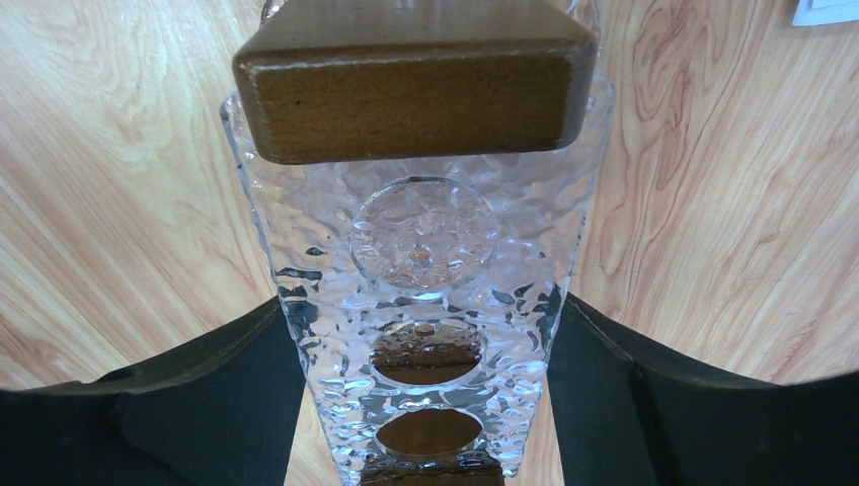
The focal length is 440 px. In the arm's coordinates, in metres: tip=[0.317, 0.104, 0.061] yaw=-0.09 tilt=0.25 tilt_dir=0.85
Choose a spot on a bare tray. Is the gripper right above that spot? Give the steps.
Bare tray: pixel (425, 295)
Going straight down, the gripper lands at: (407, 293)
Gap right in the picture ≈ 0.002 m
Gap up in the picture ≈ 0.035 m
Picture right, in the arm's axes = (cos(yaw), sin(yaw)) = (cos(-0.09), sin(-0.09)) = (0.996, -0.090)
Picture up, in the arm's axes = (-sin(yaw), cos(yaw)) = (0.090, 0.996)
Move = gap right * picture right + gap up * picture up = 0.002 * (0.996, -0.090) + 0.035 * (0.090, 0.996) = (0.005, 0.035) m
Goal = tip + move = (0.317, 0.104) + (0.005, 0.035) = (0.322, 0.139) m
Length of the move = sqrt(0.005^2 + 0.035^2) = 0.035 m
Lined up (within 0.02 m)? 0.035 >= 0.02, so no
